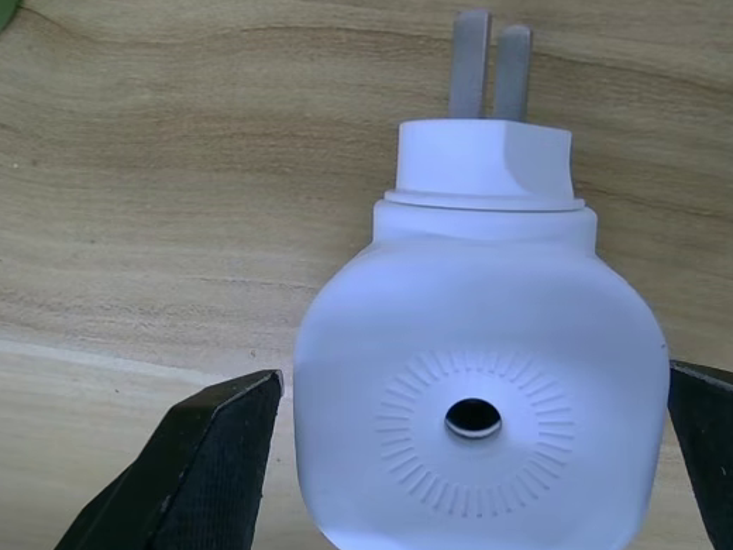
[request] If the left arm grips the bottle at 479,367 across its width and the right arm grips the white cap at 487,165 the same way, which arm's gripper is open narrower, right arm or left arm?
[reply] right arm
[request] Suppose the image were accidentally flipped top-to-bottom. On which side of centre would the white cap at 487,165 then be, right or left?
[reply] right
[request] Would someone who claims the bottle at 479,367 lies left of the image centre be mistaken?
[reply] yes
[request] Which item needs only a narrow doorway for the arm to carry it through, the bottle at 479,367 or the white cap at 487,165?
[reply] the white cap
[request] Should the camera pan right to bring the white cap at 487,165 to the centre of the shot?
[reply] yes
